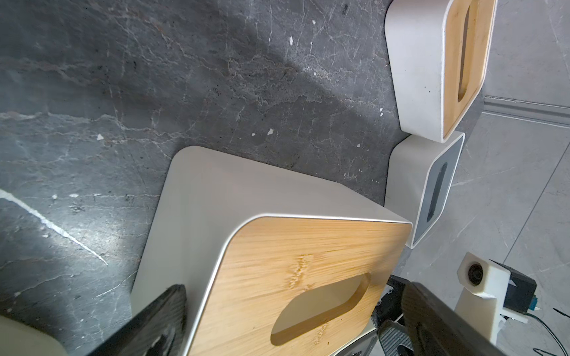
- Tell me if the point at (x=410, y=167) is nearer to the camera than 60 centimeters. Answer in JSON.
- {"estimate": true}
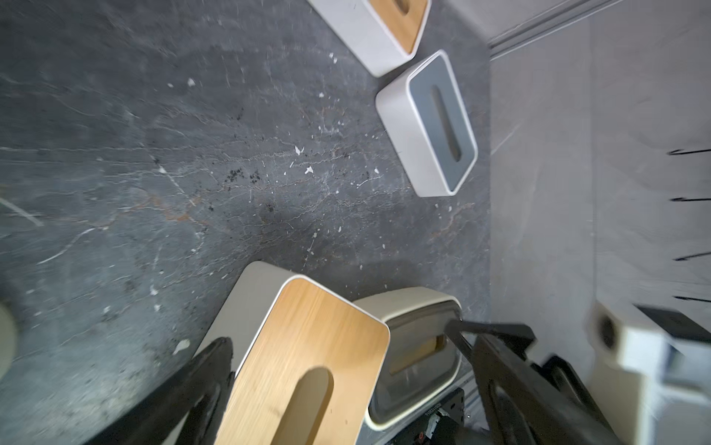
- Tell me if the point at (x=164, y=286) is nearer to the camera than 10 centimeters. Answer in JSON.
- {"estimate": false}
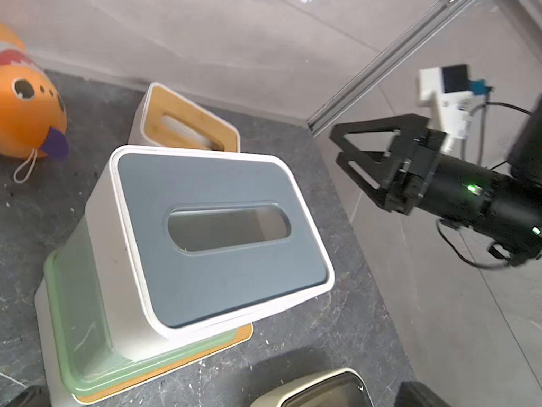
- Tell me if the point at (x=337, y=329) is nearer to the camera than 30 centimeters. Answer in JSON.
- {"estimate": false}
